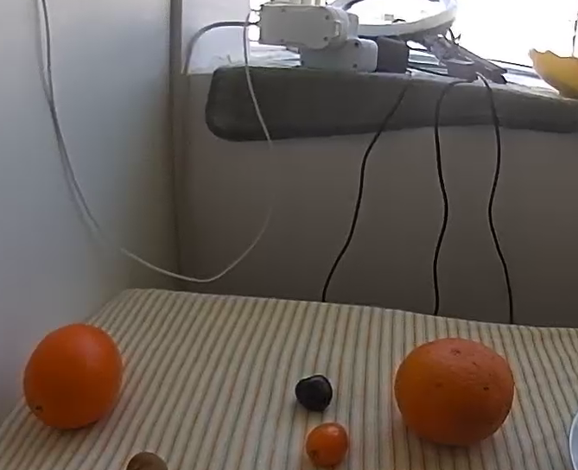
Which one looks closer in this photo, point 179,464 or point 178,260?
point 179,464

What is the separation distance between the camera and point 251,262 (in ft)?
2.061

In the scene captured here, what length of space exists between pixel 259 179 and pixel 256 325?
212mm

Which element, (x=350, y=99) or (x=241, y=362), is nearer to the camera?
(x=241, y=362)

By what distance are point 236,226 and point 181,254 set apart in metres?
0.088

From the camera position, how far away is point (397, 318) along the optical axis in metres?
0.444

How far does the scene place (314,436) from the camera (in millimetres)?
293

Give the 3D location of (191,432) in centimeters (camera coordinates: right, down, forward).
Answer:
(-6.5, 12.3, 32.0)

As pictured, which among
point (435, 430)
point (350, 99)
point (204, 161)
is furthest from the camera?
point (204, 161)

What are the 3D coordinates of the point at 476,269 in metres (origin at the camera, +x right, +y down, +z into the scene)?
(0.214, 0.035, 0.585)

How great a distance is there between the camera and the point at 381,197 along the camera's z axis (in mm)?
572

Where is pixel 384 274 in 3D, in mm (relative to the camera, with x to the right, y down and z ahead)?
(107, 44, 598)

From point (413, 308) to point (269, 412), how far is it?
0.313m

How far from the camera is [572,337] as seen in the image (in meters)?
0.417

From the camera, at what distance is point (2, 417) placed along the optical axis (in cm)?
32.9

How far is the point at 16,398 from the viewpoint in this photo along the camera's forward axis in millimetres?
349

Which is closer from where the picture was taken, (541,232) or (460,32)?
(541,232)

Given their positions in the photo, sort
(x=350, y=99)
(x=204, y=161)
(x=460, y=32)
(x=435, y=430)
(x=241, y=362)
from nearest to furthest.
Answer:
1. (x=435, y=430)
2. (x=241, y=362)
3. (x=350, y=99)
4. (x=204, y=161)
5. (x=460, y=32)

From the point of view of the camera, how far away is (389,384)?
36.0 cm

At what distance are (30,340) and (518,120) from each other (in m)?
0.507

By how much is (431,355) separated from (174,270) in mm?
412

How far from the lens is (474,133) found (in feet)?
1.756

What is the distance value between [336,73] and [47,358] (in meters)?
0.407
